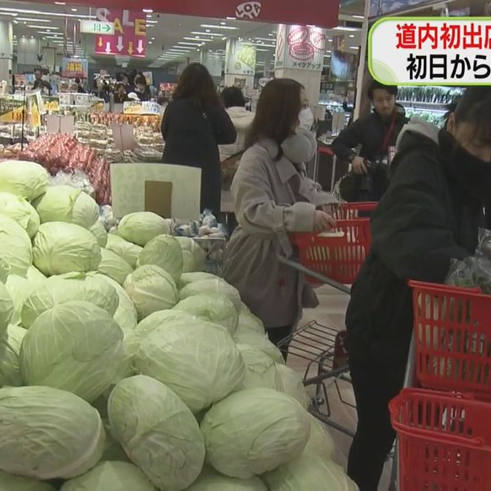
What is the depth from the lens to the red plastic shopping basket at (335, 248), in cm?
260.5
